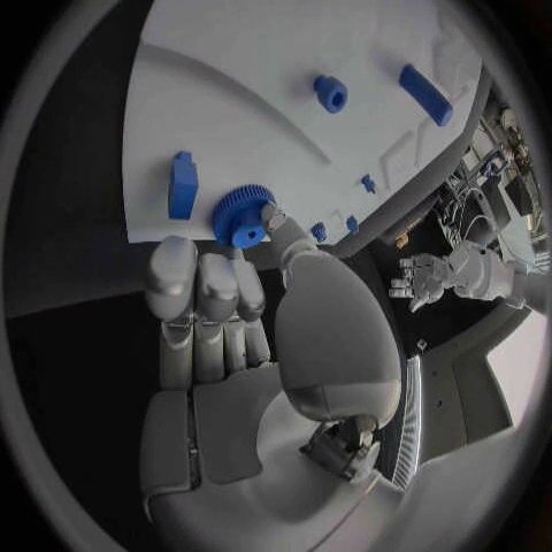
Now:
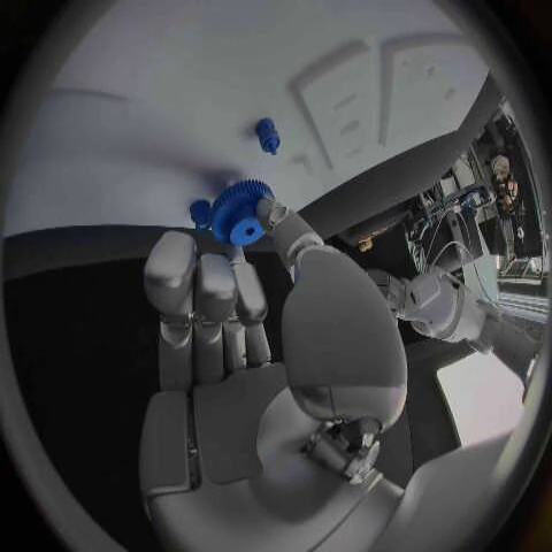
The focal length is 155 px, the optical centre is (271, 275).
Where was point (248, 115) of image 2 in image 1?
[360, 172]
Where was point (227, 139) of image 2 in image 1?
[348, 184]
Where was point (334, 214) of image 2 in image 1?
[381, 218]
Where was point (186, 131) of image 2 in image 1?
[335, 181]
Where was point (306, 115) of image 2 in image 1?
[382, 166]
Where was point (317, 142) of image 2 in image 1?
[383, 177]
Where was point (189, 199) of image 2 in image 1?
[314, 220]
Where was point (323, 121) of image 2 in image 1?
[390, 168]
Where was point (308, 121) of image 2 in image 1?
[382, 169]
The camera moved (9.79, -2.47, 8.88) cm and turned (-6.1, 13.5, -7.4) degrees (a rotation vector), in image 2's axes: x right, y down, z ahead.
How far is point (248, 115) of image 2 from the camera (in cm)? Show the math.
Same point in image 1: (360, 172)
Lens distortion: too large to triangulate
Estimated depth ≈ 7.8 cm
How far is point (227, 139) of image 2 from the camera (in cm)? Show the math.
Same point in image 1: (348, 184)
Lens distortion: too large to triangulate
Estimated depth ≈ 8.9 cm
